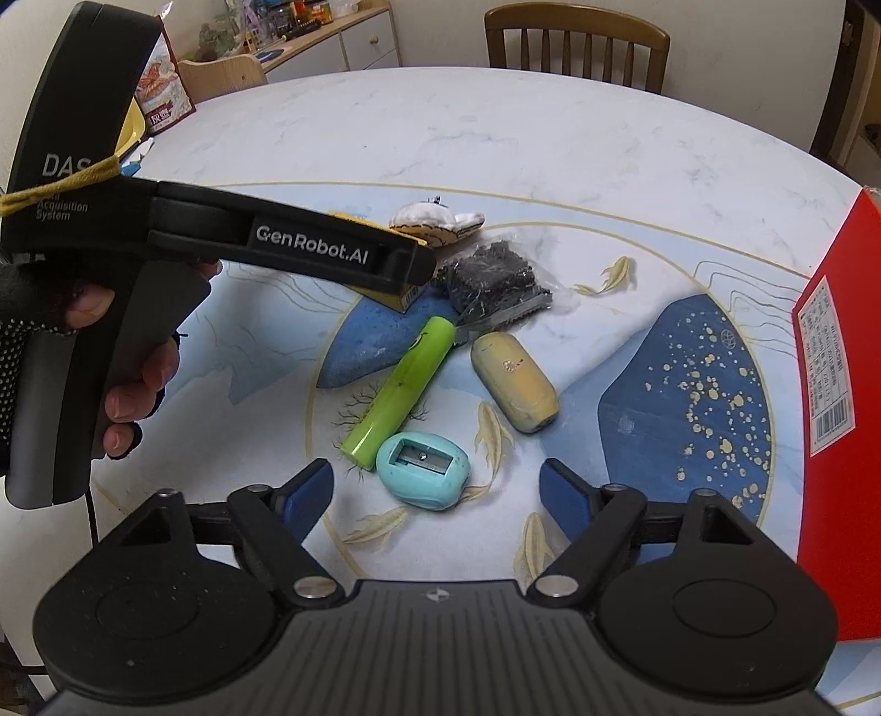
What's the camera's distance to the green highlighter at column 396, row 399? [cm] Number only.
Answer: 18.6
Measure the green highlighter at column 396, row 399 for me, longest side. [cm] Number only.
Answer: 8.1
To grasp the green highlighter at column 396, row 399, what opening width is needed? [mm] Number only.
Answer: 17
